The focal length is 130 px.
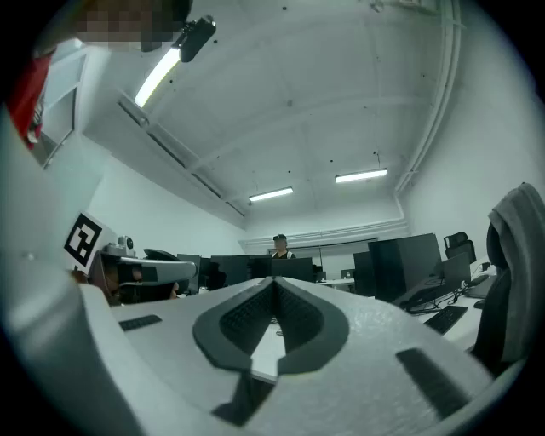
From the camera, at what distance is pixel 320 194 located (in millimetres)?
3968

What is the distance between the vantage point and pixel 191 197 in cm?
306.9

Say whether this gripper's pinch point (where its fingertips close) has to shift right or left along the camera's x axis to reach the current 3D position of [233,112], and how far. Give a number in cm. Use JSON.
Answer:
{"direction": "left", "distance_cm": 68.7}

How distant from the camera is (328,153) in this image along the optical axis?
2.573m

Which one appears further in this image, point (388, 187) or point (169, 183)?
point (388, 187)

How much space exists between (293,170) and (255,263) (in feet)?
9.230

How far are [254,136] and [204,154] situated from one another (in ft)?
4.396

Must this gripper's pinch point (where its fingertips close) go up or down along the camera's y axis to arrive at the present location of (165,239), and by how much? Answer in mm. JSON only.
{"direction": "down", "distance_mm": 458}

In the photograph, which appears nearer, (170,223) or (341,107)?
(341,107)

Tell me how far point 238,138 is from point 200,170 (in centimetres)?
165.2

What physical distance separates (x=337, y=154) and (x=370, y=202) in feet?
6.127

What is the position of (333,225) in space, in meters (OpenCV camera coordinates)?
(1.782, 0.285, 3.624)

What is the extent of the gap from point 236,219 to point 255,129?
326.2 cm

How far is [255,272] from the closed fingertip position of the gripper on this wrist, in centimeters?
77.9

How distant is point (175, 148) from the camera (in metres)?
2.397

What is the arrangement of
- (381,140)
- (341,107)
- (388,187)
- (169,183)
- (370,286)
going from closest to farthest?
(370,286)
(341,107)
(381,140)
(169,183)
(388,187)

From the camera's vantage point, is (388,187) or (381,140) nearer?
(381,140)

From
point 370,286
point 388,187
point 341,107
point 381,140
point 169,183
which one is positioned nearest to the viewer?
point 370,286

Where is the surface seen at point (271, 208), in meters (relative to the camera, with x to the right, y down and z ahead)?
(-0.089, -0.278, 4.736)

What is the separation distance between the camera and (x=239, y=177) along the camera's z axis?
3.441 m

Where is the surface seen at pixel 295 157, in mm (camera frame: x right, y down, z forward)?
(487, -1333, 2751)

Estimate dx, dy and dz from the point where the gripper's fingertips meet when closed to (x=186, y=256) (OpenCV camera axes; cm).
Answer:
(-101.3, 42.6, 118.6)

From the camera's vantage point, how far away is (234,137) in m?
2.297

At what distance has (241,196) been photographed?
397.5 centimetres

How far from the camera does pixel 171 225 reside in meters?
2.430

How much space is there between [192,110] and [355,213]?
4.609 meters

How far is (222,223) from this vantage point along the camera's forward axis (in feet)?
12.994
